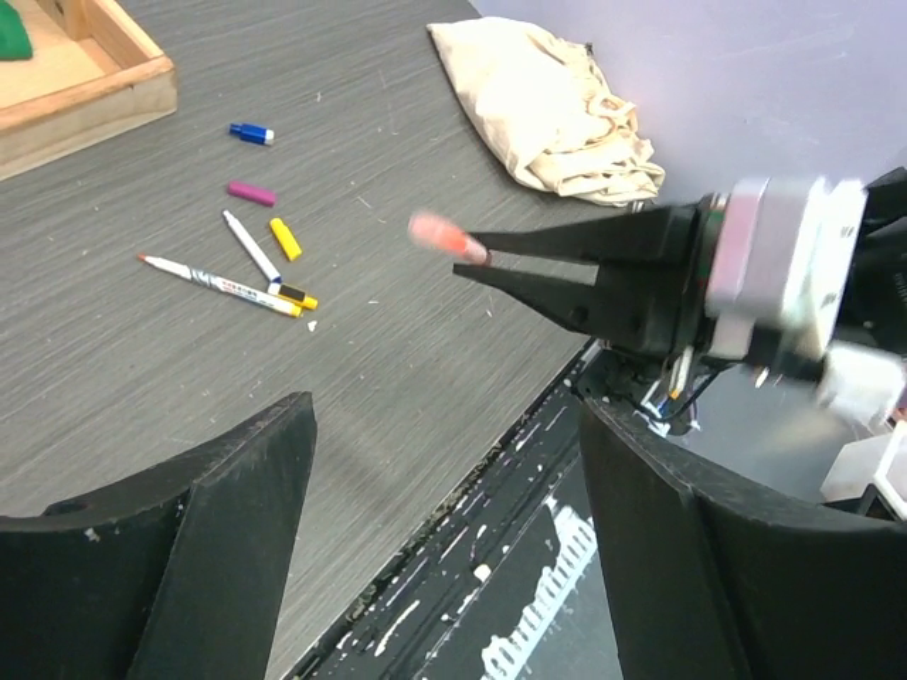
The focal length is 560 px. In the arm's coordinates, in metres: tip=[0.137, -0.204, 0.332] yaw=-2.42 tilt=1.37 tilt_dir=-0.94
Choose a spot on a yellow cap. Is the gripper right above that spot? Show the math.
Yellow cap: pixel (285, 237)
Spot straight below the gripper: (272, 542)
Offset right in the picture ≈ -0.029 m, after correcting for the viewing angle (in raw pixels, the point is right of the landing spot)
Offset up in the picture ≈ 0.261 m
Picture right, in the arm's axes = (cos(yaw), sin(yaw)) = (cos(-2.42), sin(-2.42)) = (-0.751, -0.661)
Picture up, in the arm's axes = (-sin(yaw), cos(yaw)) = (0.661, -0.751)
Move = offset right × picture right + offset up × picture up = -0.029 × (-0.751, -0.661) + 0.261 × (0.661, -0.751) = (0.194, -0.177) m
Goal = tip + move = (0.137, -0.204) + (0.194, -0.177) = (0.331, -0.381) m
Distance to move = √(0.194² + (-0.177)²) = 0.263 m
Lined up (within 0.02 m)? 0.263 ≥ 0.02, so no
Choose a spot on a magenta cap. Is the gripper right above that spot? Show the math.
Magenta cap: pixel (241, 190)
Spot straight below the gripper: (272, 542)
Offset right in the picture ≈ -0.074 m
Offset up in the picture ≈ 0.299 m
Picture right, in the arm's axes = (cos(yaw), sin(yaw)) = (cos(-2.42), sin(-2.42)) = (-0.751, -0.661)
Picture up, in the arm's axes = (-sin(yaw), cos(yaw)) = (0.661, -0.751)
Move = offset right × picture right + offset up × picture up = -0.074 × (-0.751, -0.661) + 0.299 × (0.661, -0.751) = (0.253, -0.176) m
Goal = tip + move = (0.137, -0.204) + (0.253, -0.176) = (0.390, -0.380) m
Distance to move = √(0.253² + (-0.176)²) = 0.308 m
Lined up (within 0.02 m)? 0.308 ≥ 0.02, so no
